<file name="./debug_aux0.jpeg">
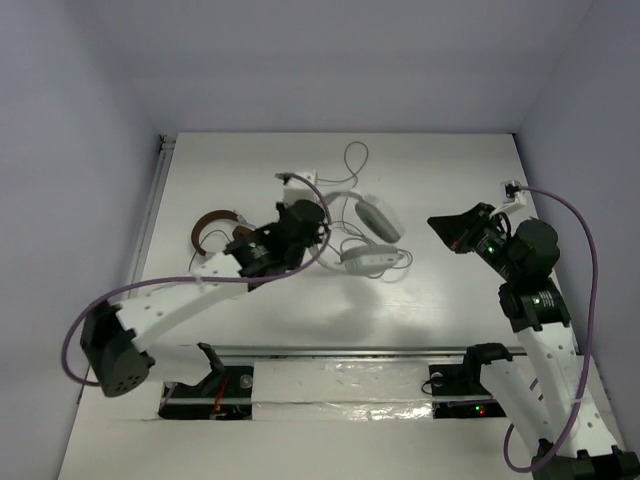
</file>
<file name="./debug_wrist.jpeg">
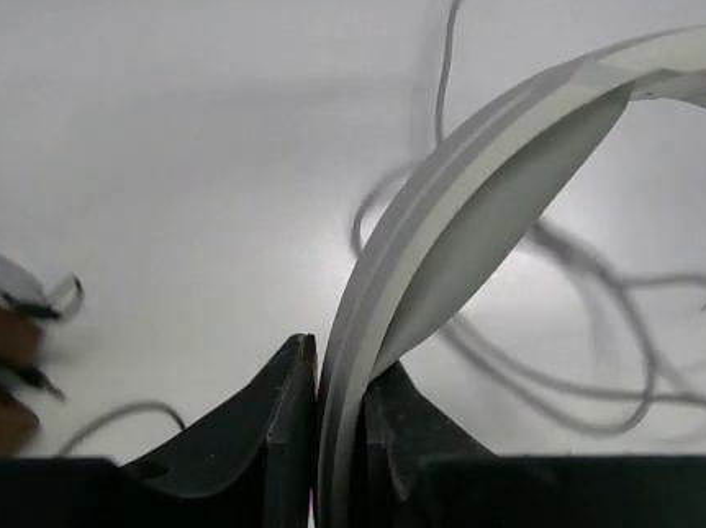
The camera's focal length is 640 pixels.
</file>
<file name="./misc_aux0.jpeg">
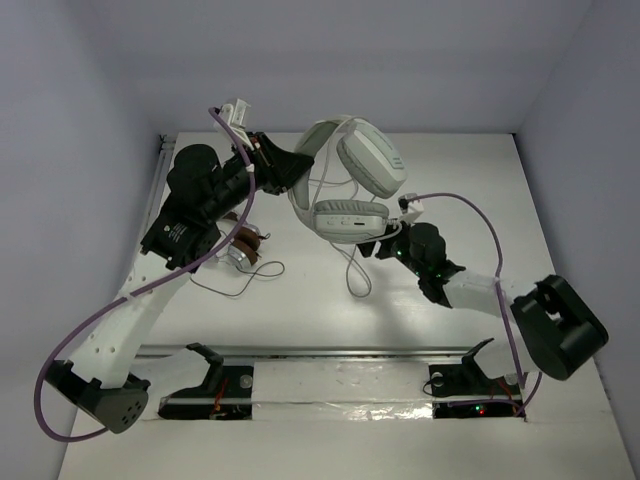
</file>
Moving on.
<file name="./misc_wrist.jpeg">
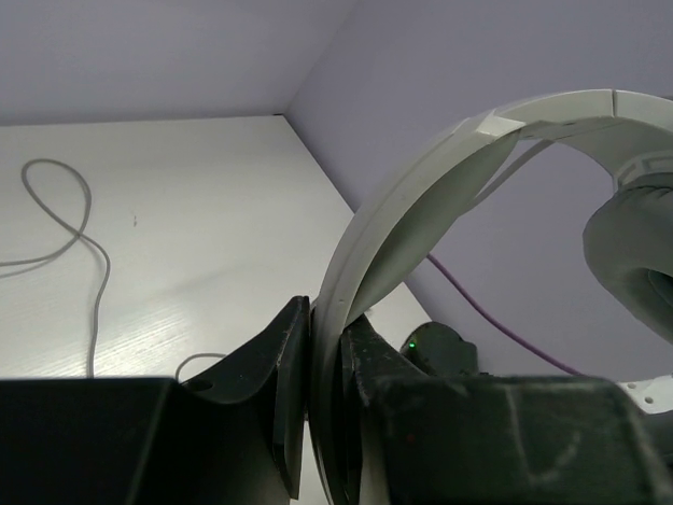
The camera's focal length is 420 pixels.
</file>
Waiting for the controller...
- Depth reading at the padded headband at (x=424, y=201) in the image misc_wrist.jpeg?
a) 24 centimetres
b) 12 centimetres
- b
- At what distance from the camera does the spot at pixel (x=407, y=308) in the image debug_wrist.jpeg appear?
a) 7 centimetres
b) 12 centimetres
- b
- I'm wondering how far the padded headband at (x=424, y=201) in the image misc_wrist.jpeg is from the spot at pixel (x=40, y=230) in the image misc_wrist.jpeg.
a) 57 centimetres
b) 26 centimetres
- a
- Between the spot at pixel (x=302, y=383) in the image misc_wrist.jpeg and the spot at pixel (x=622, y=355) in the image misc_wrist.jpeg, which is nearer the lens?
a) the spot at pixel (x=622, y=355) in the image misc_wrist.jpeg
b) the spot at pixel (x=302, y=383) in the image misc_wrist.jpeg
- b
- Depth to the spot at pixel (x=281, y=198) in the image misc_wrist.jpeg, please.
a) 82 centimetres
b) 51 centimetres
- a
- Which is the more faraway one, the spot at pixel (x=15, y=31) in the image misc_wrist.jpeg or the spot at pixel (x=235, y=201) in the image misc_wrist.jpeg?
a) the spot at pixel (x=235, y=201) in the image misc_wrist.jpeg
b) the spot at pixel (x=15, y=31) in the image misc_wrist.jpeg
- a
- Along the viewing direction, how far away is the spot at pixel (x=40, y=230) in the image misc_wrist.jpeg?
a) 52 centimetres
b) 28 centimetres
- a
